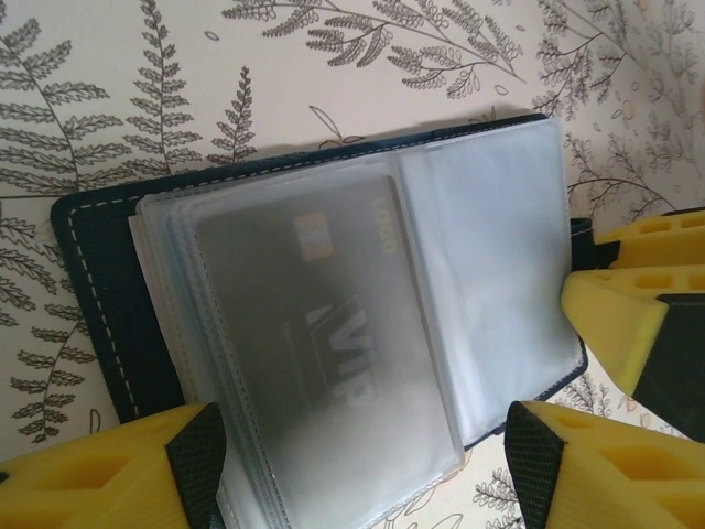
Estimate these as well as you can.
Between the grey card at [329, 331] and the point at [539, 74], the greater distance from the camera belongs to the point at [539, 74].
The point at [290, 463] has a depth from the camera of 10.4 centimeters.
Between the point at [119, 447] and the point at [312, 375], the one more in the foreground is the point at [119, 447].
From the lens, the point at [613, 135] is about 19.2 centimeters away.
